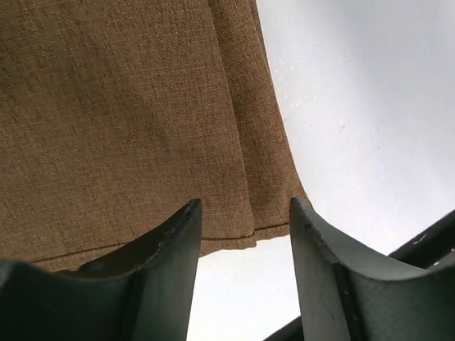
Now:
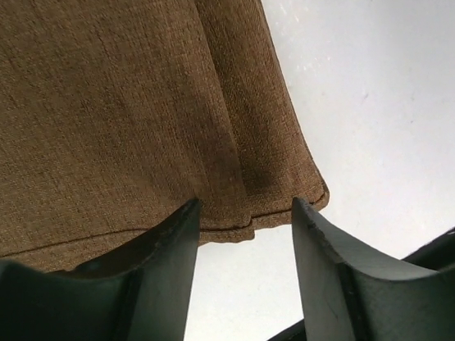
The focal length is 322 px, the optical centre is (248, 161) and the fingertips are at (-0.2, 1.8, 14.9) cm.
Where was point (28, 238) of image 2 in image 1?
[63, 245]
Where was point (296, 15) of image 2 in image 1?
[290, 65]
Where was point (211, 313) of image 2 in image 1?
[215, 313]
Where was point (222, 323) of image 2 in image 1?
[223, 323]
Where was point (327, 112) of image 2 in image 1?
[314, 140]
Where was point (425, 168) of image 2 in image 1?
[391, 185]
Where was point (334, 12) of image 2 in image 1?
[319, 64]
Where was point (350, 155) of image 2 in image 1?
[332, 173]
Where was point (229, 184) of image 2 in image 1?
[239, 201]
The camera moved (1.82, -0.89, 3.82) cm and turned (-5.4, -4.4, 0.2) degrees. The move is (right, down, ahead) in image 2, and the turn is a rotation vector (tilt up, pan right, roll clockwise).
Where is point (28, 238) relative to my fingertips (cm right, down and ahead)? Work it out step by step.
Match in image 1: (63, 245)
Lens distortion: small
With the camera's turn undone = (63, 245) rotated by (5.4, 4.4, -0.2) degrees = (98, 211)
Shift in x = 98 − 28 = 70 px
Pixels from centre = 98 − 248 = -150 px
Depth = (focal length × move right − pixels from centre × move ahead) / shift = (322 × 1.82 − (-150) × 3.82) / 70 = (586.04 − (-573)) / 70 = 1159.04 / 70 = 16.6 cm
Right of the camera ≈ -11.6 cm
Down from the camera ≈ 4.1 cm
From the fingertips = (right, down, depth) − fingertips = (-11.6, 4.1, 16.6) − (-0.2, 1.8, 14.9) = (-11.4, 2.3, 1.7) cm
Would closing now pinch that exact spot? no
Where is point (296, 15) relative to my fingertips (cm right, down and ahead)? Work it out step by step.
Match in image 1: (290, 65)
Lens distortion: small
With the camera's turn undone = (290, 65) rotated by (5.4, 4.4, -0.2) degrees = (317, 29)
Shift in x = 317 − 296 = 21 px
Pixels from centre = 317 − 248 = 69 px
Depth = (focal length × move right − pixels from centre × move ahead) / shift = (322 × 1.82 − 69 × 3.82) / 21 = (586.04 − 263.58) / 21 = 322.46 / 21 = 15.4 cm
Right of the camera = (x − centre x) × depth / focal length = (296 − 248) × 15.4 / 322 = 2.3 cm
Down from the camera = (y − centre y) × depth / focal length = (15 − 161) × 15.4 / 322 = -7.0 cm
From the fingertips = (right, down, depth) − fingertips = (2.3, -7.0, 15.4) − (-0.2, 1.8, 14.9) = (2.5, -8.8, 0.5) cm
Would closing now pinch that exact spot? no
